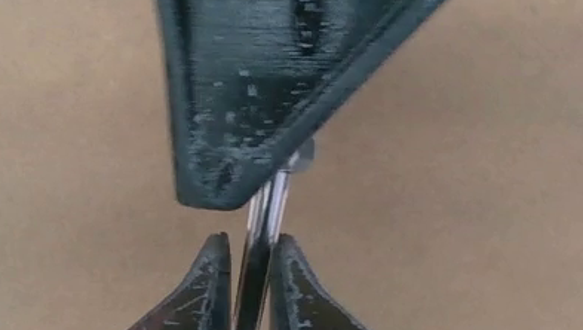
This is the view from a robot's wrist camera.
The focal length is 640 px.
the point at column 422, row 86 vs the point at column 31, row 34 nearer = the point at column 31, row 34
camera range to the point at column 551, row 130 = 369 millimeters
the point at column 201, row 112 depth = 108 millimeters
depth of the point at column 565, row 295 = 365 millimeters
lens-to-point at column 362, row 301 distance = 330 millimeters
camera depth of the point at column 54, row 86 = 299 millimeters
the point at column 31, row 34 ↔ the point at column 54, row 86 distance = 27 millimeters
